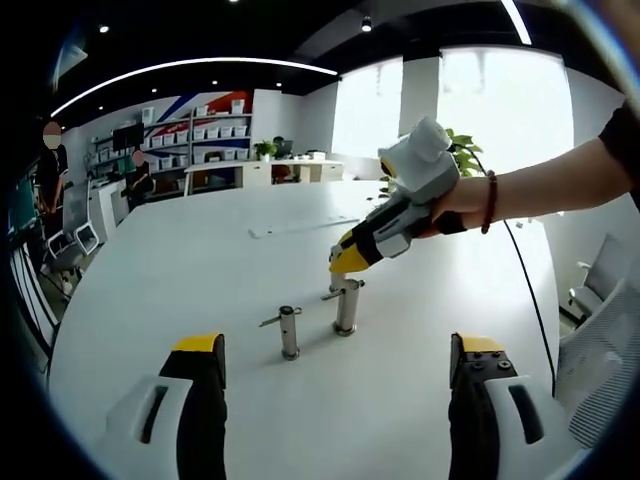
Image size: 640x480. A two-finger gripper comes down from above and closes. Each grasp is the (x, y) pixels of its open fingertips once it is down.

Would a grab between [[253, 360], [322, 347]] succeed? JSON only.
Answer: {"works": false, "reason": "misses"}

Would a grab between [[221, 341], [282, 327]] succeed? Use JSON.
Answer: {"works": false, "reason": "finger_hits_object"}

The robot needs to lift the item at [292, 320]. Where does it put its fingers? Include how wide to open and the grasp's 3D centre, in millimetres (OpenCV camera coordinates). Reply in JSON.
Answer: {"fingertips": [[247, 337], [314, 329]], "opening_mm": 62, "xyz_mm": [-46, 82, 175]}

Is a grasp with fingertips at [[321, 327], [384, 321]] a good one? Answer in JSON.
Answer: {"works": false, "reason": "misses"}

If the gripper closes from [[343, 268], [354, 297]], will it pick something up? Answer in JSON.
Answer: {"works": false, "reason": "finger_hits_object"}

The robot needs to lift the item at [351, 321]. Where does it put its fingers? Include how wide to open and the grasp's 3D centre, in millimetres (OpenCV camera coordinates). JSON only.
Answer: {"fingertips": [[309, 306], [382, 305]], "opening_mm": 80, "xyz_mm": [15, 66, 217]}

